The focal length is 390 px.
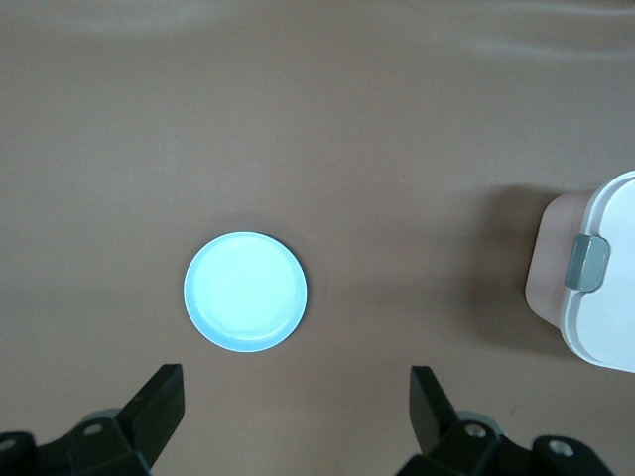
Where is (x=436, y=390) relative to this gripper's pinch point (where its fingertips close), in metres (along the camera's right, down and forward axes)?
(0.049, -0.012, -0.035)

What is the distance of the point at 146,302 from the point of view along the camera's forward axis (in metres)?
0.600

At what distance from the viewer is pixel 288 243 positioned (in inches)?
23.32

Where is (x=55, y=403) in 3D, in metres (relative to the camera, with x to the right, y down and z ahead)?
(-0.429, 0.260, 0.615)

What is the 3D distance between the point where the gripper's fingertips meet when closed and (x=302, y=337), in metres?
0.452

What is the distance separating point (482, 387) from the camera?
617mm

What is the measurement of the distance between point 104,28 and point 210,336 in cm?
48.3

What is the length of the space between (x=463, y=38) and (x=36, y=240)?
0.717 m

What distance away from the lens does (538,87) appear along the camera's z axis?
570mm

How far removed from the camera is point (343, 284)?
0.599 meters

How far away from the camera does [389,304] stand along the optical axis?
23.73 inches

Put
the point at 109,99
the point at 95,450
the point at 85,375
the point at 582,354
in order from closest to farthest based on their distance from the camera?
the point at 95,450 < the point at 582,354 < the point at 109,99 < the point at 85,375

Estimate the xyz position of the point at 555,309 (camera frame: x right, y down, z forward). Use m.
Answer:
(0.303, 0.088, 0.493)

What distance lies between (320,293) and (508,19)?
493 mm

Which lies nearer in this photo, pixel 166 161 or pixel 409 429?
pixel 166 161

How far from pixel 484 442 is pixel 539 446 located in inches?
0.52

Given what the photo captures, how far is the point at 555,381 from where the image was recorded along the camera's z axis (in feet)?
2.021

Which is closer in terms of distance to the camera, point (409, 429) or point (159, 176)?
point (159, 176)

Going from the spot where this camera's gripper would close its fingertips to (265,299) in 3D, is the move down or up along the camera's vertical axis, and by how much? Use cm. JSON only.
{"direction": "down", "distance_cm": 2.7}

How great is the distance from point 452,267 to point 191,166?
429 millimetres

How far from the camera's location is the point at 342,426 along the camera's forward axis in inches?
24.48

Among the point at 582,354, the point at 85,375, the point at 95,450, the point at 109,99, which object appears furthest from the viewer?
the point at 85,375

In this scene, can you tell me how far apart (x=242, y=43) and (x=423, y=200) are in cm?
35.6

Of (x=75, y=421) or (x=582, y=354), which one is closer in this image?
(x=582, y=354)

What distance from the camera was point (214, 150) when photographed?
1.894ft

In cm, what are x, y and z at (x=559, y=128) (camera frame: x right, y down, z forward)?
(36.0, -17.2, 57.6)

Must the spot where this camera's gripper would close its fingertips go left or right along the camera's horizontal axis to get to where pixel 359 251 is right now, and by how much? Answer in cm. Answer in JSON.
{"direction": "right", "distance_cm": 7.0}
